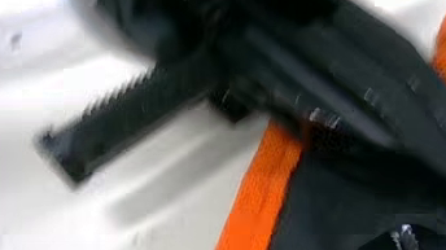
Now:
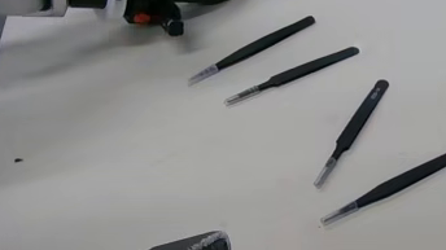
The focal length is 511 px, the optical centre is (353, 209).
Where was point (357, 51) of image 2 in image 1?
out of view
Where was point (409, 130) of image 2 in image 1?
out of view
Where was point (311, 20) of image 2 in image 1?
out of view
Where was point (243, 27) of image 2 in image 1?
out of view
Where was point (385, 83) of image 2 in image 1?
out of view
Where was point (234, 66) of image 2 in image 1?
out of view
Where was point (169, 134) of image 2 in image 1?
out of view
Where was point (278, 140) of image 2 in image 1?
out of view
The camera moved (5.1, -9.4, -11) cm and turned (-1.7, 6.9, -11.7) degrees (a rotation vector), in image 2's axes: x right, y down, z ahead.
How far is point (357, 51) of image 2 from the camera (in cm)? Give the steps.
Same point in image 1: out of view, so can't triangulate
Depth by eye ≈ 39.9 cm
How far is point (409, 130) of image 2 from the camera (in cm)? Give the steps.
Same point in image 1: out of view, so can't triangulate
Depth by eye ≈ 34.9 cm
